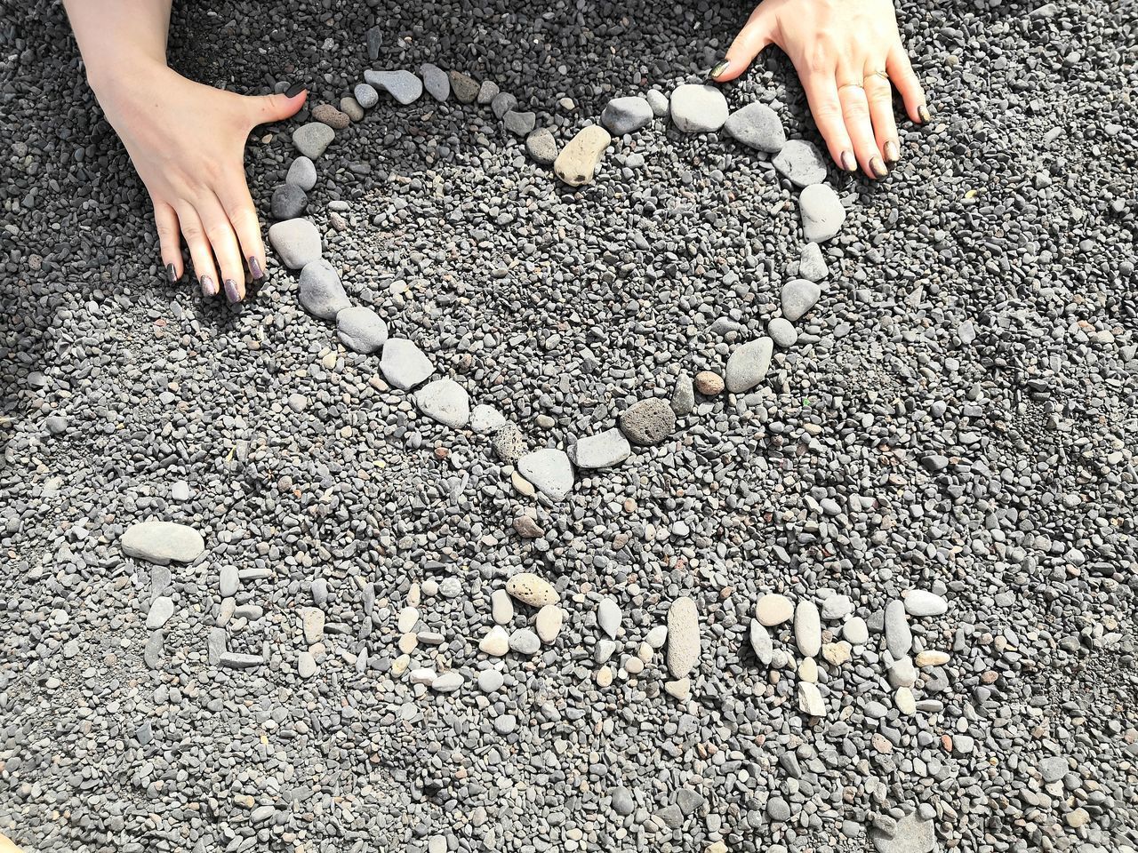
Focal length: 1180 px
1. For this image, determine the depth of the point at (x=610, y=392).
about 88.8 centimeters
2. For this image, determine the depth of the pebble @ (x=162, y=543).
about 85.7 centimeters
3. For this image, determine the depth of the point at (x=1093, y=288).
about 91.0 centimeters
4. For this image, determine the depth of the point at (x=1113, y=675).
about 84.0 centimeters
